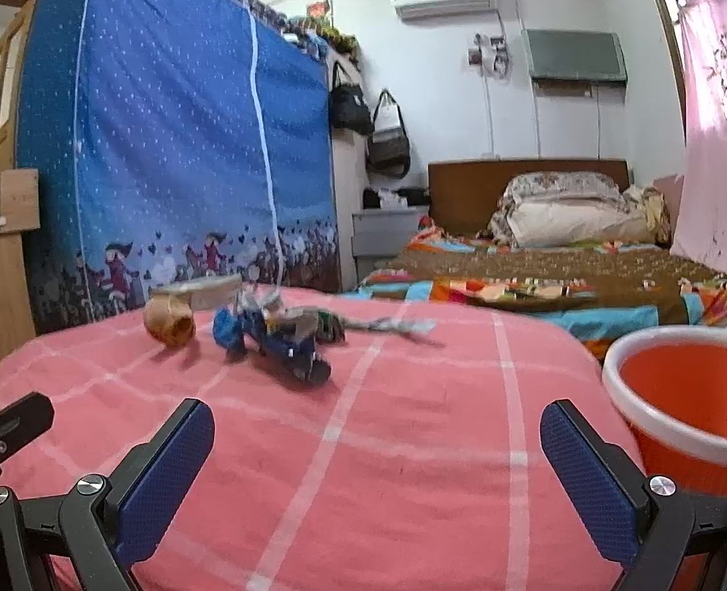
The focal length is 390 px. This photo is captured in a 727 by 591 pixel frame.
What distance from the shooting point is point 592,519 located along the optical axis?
0.230ft

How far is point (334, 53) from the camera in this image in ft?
6.699

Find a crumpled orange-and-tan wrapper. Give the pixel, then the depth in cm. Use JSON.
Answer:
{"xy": [169, 322], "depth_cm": 34.1}

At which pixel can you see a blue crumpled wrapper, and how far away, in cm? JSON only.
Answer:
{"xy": [232, 332], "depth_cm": 31.9}

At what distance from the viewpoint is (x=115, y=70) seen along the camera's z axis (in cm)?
73.1

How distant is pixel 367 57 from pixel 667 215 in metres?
2.390

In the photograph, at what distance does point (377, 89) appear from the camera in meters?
2.658

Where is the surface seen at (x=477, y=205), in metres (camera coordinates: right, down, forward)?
(0.762, -0.604, 2.481)

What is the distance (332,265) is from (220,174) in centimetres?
93.6

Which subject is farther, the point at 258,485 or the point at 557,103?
the point at 557,103

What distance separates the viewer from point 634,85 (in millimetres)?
1846

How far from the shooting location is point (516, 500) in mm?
163

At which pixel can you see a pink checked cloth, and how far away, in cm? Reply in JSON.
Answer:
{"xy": [378, 499], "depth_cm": 17.6}

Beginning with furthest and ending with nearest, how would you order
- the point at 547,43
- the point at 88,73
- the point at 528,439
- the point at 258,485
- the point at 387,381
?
the point at 547,43, the point at 88,73, the point at 387,381, the point at 528,439, the point at 258,485

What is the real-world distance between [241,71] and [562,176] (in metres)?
1.799

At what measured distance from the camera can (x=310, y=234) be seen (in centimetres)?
174.6

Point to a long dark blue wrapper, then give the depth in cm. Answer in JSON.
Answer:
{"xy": [296, 357], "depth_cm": 25.7}

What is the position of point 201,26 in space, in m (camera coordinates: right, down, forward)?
(-0.556, -0.907, 1.006)

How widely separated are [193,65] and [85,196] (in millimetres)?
581

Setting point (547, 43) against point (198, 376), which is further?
point (547, 43)

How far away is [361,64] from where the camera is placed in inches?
104.14
